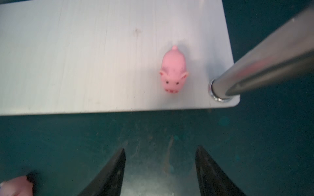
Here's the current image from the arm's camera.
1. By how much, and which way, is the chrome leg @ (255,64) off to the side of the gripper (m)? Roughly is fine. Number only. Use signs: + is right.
+0.06
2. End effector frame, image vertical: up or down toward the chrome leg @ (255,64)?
up
